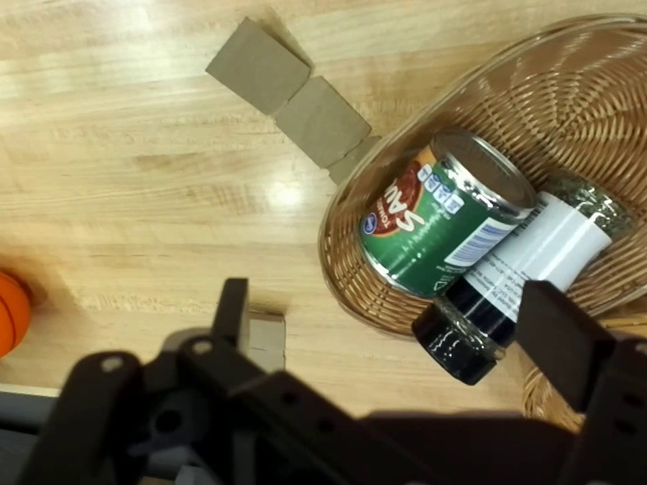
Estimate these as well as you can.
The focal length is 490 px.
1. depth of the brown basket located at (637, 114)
27.3 cm
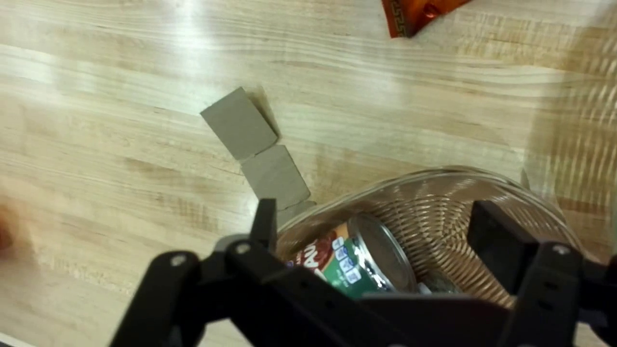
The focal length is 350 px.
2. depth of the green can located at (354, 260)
21.6 cm
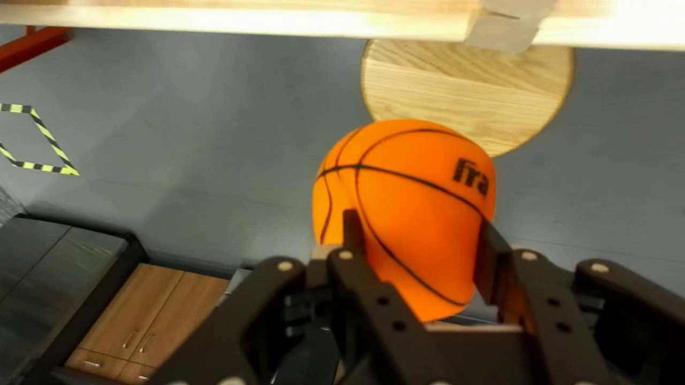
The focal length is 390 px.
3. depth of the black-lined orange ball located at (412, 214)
15.0 cm
